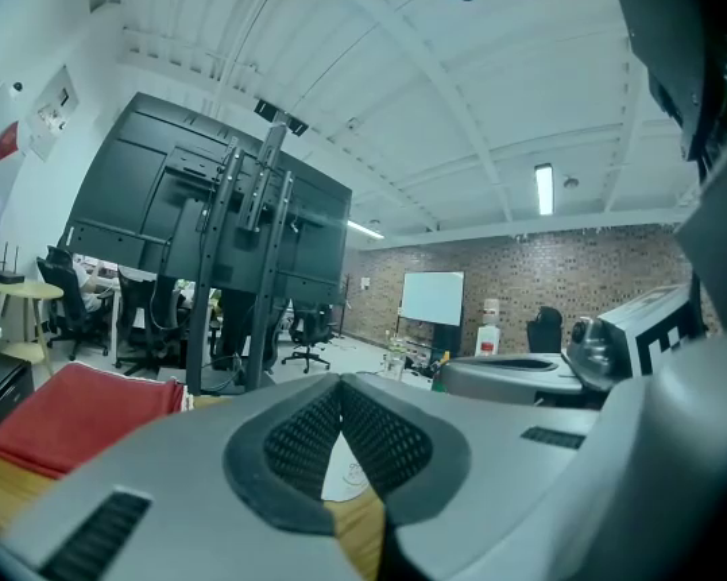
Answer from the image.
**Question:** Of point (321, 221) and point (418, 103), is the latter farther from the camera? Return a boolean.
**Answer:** True

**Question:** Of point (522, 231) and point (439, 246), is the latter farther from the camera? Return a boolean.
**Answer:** True

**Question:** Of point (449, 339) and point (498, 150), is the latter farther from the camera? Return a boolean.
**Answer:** False

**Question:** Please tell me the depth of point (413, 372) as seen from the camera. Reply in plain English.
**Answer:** 11.5 feet, roughly.

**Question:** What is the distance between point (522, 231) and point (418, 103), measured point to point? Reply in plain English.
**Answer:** That's roughly 10.4 feet.

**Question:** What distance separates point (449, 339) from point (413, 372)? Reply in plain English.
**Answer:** Roughly 3.1 feet.

